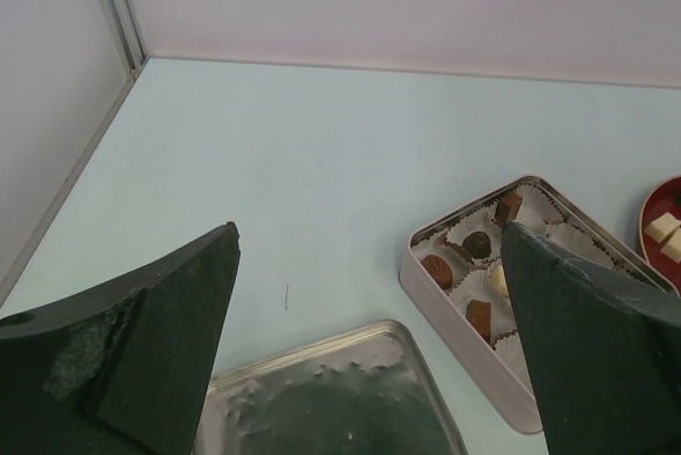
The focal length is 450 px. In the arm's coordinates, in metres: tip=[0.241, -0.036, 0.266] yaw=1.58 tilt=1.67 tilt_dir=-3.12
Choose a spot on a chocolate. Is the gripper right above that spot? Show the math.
Chocolate: pixel (506, 210)
Going straight down, the gripper lands at: (346, 453)
Error right in the picture ≈ 0.157 m
Error up in the picture ≈ 0.219 m
Picture right, in the arm's axes = (cos(yaw), sin(yaw)) = (cos(1.58), sin(1.58)) = (-0.009, 1.000)
Picture up, in the arm's axes = (-sin(yaw), cos(yaw)) = (-1.000, -0.009)
Move = error right · picture right + error up · picture up = 0.157 · (-0.009, 1.000) + 0.219 · (-1.000, -0.009) = (-0.220, 0.155) m
New position = tip + move = (0.241, -0.036) + (-0.220, 0.155) = (0.021, 0.119) m
Distance to move = √((-0.220)² + 0.155²) = 0.269 m
Lined up (within 0.02 m)? 0.269 ≥ 0.02, so no
